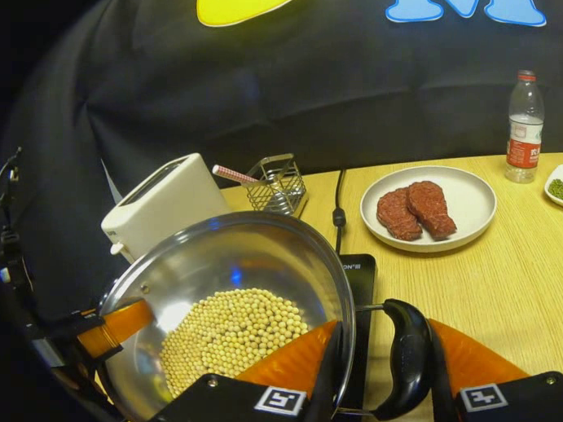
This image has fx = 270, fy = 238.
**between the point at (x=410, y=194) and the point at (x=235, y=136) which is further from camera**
the point at (x=235, y=136)

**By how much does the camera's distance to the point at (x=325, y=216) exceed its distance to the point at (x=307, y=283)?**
roughly 22.2 cm

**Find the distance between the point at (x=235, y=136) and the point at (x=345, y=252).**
roughly 39.4 cm

